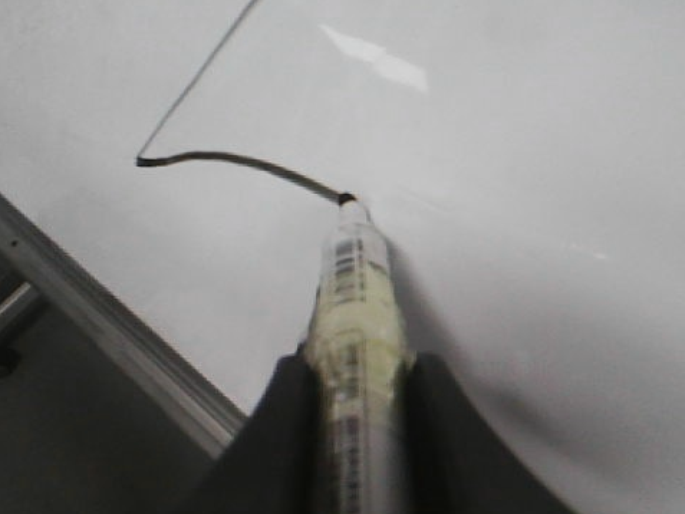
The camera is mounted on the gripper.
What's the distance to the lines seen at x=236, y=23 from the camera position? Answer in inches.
7.7

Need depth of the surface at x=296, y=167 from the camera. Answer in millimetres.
193

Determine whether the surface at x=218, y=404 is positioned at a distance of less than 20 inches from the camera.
yes

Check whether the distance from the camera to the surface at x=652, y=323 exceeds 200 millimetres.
no

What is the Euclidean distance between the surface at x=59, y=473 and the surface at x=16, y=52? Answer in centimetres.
110.2

